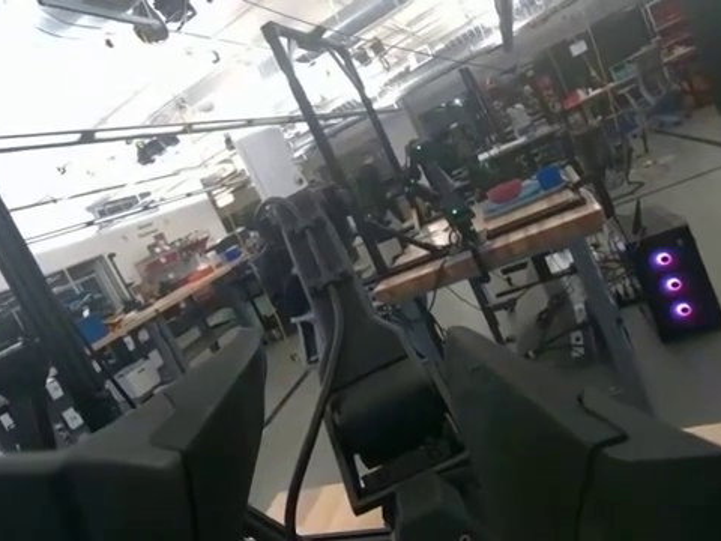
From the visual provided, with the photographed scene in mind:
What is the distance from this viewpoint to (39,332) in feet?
1.726

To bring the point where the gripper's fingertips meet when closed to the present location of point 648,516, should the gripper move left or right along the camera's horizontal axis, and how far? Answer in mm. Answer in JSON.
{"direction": "right", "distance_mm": 31}

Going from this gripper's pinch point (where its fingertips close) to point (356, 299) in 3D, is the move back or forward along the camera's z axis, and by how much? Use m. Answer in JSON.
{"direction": "forward", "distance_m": 0.250}

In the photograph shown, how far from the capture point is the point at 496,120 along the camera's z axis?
339.5 centimetres

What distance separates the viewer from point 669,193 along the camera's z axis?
3677mm

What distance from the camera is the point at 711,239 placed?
2785 millimetres

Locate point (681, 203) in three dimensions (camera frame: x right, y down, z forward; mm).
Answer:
(2113, -444, 3412)

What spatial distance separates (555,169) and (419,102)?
2387mm

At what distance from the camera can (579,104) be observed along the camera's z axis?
440.9cm

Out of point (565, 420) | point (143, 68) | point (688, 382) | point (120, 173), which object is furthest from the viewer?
point (120, 173)

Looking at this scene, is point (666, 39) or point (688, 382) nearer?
point (688, 382)

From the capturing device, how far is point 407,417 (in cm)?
29.8

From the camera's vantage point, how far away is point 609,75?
14.502 feet

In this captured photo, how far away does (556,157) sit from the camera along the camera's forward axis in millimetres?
2818

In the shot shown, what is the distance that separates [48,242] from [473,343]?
13.297ft

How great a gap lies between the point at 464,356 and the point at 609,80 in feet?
16.742

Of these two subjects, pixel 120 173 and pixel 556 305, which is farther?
pixel 120 173

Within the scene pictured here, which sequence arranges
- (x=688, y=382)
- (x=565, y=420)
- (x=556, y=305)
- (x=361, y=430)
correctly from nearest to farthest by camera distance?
(x=565, y=420)
(x=361, y=430)
(x=688, y=382)
(x=556, y=305)

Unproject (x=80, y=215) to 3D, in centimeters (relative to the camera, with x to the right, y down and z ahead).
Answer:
(-218.4, -42.8, 358.9)

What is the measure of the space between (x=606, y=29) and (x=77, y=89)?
4265mm

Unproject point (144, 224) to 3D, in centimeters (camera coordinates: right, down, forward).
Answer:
(-183.3, -39.0, 397.2)

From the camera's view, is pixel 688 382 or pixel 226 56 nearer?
pixel 688 382

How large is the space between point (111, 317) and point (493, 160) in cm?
286.9

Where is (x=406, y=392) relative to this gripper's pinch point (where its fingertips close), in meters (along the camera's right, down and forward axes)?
(0.027, 0.056, 0.190)

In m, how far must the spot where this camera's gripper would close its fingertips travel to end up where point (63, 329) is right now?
0.554

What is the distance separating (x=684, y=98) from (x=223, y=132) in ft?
13.381

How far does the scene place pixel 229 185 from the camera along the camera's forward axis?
4.464m
